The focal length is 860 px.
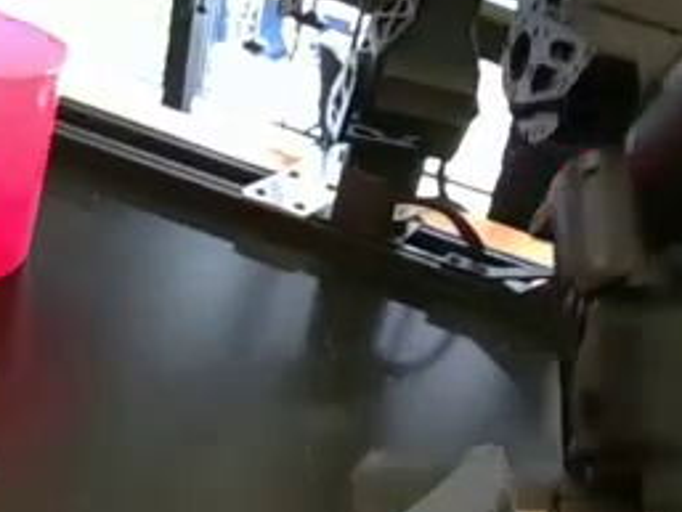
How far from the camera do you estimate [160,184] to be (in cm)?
64.8

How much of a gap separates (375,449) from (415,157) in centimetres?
23.9

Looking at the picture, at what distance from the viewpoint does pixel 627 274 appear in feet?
0.75

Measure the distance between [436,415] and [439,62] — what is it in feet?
0.73

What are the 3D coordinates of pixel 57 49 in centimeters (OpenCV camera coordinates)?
(-14.6, -10.8, 50.9)

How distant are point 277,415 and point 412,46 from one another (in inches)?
9.52

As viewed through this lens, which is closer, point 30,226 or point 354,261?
point 30,226

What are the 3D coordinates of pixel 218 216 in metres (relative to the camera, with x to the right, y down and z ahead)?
(-0.080, -0.026, 0.627)

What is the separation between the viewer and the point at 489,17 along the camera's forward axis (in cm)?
53.1

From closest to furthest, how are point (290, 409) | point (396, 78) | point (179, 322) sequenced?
point (290, 409)
point (179, 322)
point (396, 78)

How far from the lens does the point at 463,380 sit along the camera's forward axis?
19.28 inches

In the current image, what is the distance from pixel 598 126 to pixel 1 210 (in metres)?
0.32

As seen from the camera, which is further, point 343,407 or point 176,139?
point 176,139

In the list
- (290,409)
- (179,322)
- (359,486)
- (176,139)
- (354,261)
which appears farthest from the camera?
(176,139)

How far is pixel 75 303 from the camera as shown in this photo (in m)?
0.49

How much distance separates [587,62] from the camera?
10.56 inches

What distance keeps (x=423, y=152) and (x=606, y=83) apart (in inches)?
12.39

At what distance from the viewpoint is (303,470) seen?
1.292ft

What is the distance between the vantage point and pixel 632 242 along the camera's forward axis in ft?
0.77

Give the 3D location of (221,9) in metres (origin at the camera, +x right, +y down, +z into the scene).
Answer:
(-0.268, -0.585, 2.222)

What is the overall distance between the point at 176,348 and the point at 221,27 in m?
1.91

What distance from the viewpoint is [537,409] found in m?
0.47

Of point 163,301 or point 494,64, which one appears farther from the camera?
point 494,64
